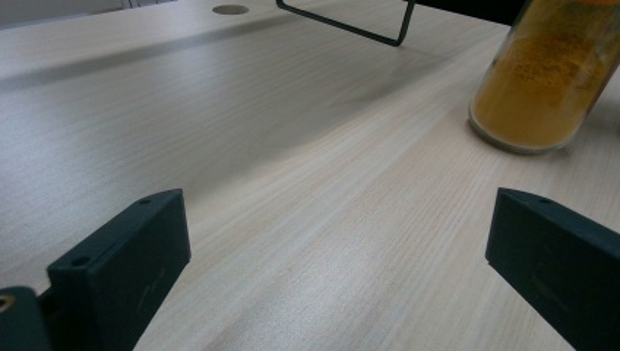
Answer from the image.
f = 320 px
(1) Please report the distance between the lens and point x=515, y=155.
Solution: 9.1 in
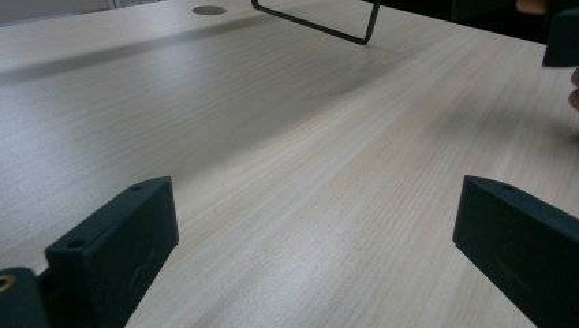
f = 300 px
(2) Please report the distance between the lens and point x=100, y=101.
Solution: 9.8 in
